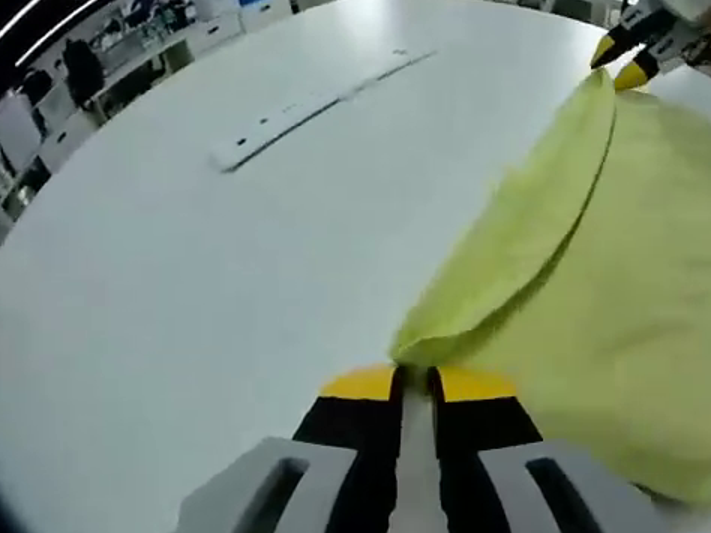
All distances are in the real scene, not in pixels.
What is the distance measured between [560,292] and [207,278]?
194 millimetres

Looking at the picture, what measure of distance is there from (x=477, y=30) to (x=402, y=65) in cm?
19.9

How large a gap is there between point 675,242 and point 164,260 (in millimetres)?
340

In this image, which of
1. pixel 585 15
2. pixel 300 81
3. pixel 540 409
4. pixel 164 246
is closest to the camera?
pixel 540 409

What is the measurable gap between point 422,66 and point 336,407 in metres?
0.344

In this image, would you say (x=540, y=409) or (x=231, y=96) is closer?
(x=540, y=409)

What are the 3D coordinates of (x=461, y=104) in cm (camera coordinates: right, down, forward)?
(8.8, -13.9, 23.7)

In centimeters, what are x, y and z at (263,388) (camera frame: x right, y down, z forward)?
(-4.5, 5.7, 13.8)

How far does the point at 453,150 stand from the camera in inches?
7.96

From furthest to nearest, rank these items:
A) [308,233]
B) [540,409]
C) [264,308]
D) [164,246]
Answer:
[164,246] > [308,233] > [264,308] > [540,409]

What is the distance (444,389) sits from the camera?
3.65 inches

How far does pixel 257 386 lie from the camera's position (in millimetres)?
139

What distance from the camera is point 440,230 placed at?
0.167m

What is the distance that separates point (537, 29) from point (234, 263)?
22.55 inches

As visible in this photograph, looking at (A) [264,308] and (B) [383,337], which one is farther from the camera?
(A) [264,308]

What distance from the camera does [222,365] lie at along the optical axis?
148mm

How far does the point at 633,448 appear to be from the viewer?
3.01 inches

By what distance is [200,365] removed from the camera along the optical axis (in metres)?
0.150

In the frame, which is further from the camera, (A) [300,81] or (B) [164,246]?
(A) [300,81]

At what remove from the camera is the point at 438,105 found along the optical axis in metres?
0.241

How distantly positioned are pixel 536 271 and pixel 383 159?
0.419ft

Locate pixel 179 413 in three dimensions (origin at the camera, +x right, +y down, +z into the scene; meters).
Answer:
(-0.096, 0.078, 0.136)

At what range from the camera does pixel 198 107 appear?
0.363 metres
